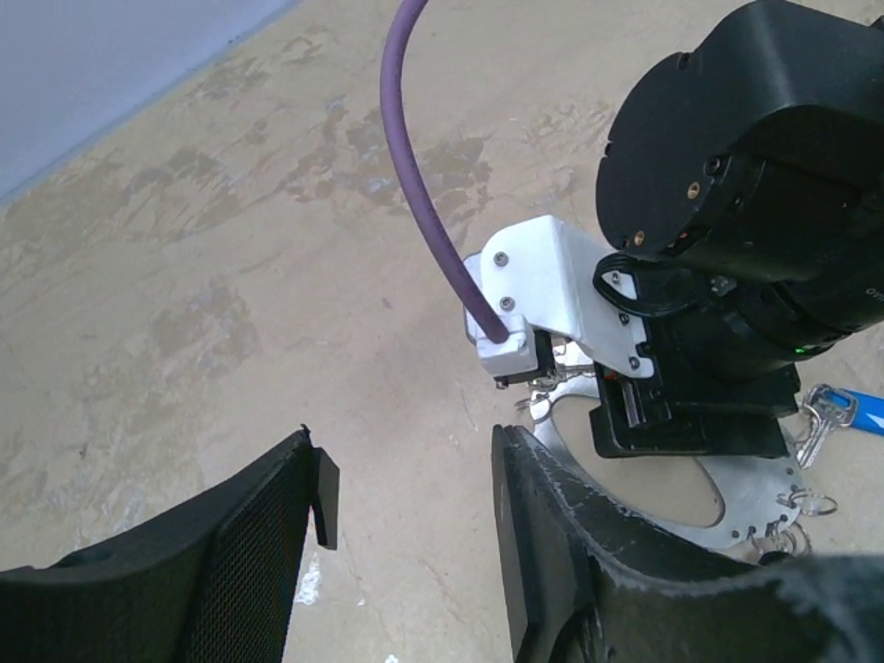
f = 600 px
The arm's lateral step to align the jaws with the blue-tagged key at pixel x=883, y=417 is 263 millimetres right.
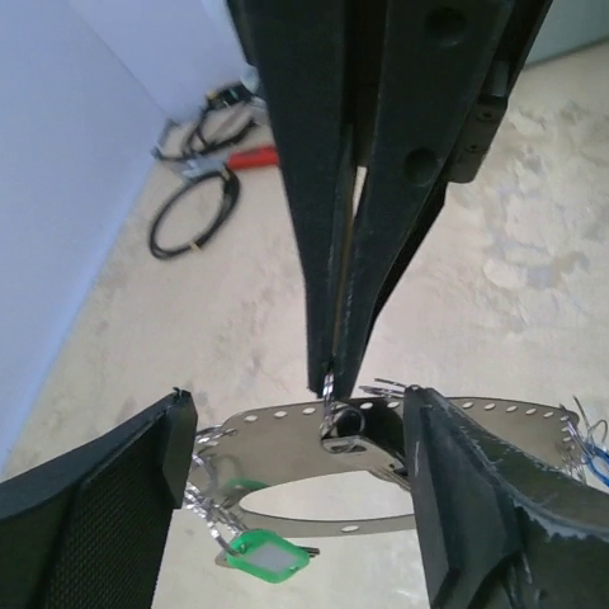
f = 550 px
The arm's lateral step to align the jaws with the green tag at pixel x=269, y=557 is 18 millimetres left.
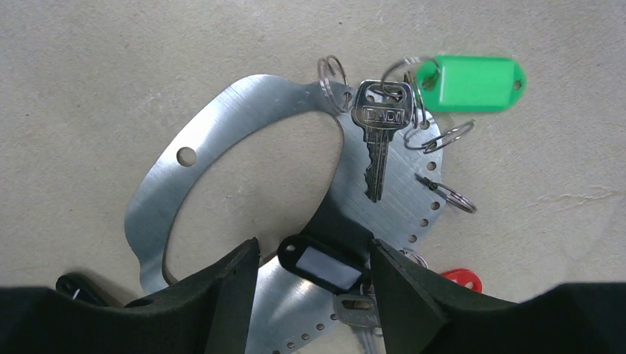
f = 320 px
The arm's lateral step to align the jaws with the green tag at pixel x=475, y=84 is 65 millimetres right.
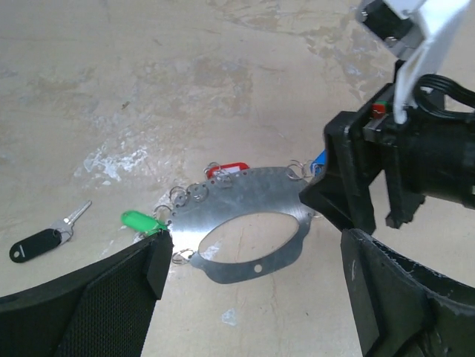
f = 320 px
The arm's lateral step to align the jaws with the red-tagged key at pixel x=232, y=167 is 42 millimetres left.
